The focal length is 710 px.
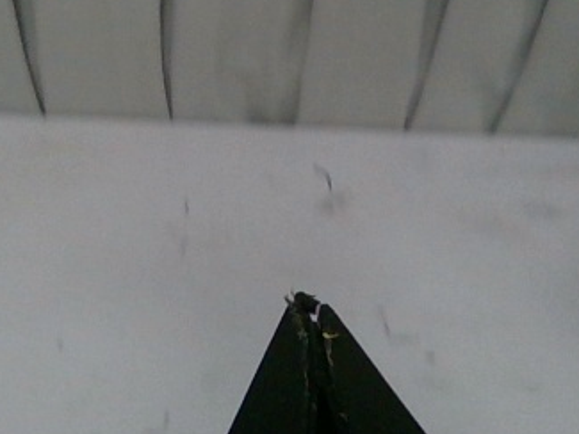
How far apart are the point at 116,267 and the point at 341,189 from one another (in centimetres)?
20.3

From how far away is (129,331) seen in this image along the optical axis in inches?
17.82

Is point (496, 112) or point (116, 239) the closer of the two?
point (116, 239)

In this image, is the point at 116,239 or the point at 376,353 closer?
the point at 376,353

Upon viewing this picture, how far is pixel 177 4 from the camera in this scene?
0.58 m

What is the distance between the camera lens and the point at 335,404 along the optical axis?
80 mm

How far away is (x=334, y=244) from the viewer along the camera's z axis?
21.43 inches

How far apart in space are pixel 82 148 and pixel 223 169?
5.06 inches

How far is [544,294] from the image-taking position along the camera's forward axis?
1.705ft

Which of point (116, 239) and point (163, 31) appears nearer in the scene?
point (116, 239)

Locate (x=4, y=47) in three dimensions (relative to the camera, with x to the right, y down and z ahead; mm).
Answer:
(-253, -150, 602)

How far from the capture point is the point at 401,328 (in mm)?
479

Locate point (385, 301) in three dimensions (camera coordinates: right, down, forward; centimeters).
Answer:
(6.5, 5.7, 49.9)

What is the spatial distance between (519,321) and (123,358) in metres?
0.26

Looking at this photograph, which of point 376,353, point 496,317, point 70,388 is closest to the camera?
point 70,388

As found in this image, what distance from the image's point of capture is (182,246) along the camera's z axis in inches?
20.73

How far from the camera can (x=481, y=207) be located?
601 mm

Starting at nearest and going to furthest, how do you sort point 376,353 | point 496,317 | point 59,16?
1. point 376,353
2. point 496,317
3. point 59,16

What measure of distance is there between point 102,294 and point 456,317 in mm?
238

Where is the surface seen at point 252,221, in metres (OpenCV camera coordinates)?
(-0.030, 0.003, 0.557)

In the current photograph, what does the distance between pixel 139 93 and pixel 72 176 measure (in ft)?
0.36

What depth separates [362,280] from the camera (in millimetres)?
514

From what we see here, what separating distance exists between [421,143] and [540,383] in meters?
0.29
